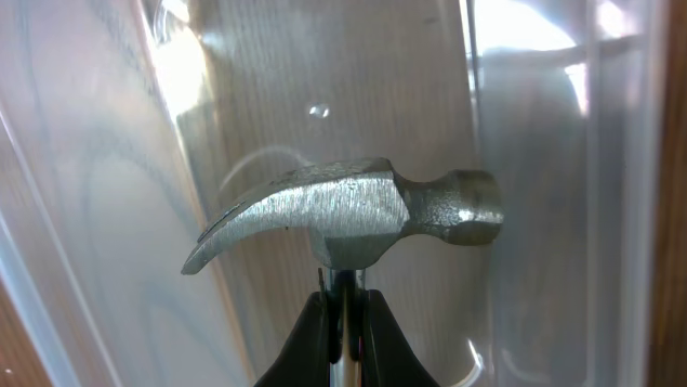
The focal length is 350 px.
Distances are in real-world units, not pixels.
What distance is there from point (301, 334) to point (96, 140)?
0.618 feet

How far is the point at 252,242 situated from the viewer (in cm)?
20.9

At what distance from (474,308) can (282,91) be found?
17.1cm

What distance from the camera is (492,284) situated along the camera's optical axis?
0.212 metres

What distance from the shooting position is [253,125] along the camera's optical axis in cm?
19.0

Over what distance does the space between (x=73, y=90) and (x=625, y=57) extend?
28.8cm

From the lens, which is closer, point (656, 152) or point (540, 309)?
point (656, 152)

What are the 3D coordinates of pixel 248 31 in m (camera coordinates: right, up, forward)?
(-0.048, 0.082, 0.176)

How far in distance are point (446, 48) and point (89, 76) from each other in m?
0.188

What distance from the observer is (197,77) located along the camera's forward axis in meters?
0.183

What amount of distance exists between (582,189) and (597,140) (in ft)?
0.089

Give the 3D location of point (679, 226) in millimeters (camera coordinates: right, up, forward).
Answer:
(190, -18, 198)

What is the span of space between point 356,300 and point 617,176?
186 mm

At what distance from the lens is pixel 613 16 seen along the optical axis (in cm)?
17.0

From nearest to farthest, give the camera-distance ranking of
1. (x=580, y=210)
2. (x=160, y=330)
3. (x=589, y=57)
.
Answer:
1. (x=589, y=57)
2. (x=580, y=210)
3. (x=160, y=330)

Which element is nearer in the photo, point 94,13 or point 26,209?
point 94,13

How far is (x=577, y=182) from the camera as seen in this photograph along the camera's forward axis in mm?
193

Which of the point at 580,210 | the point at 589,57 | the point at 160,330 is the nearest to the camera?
the point at 589,57

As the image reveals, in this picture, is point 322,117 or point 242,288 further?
point 242,288

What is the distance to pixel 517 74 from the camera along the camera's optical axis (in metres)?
0.178

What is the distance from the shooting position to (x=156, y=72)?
0.183 meters

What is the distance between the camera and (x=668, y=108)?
0.593ft

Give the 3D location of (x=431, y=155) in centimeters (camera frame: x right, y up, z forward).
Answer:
(4.8, 2.1, 19.1)
